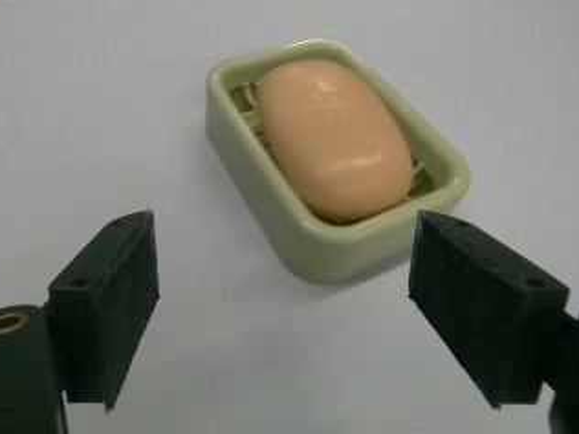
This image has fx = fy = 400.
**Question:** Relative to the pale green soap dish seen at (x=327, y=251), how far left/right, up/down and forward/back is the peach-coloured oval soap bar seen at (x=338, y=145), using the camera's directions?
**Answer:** Right 0.3 inches, up 1.7 inches, forward 0.5 inches.

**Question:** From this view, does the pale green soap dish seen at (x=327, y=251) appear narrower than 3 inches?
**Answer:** No.

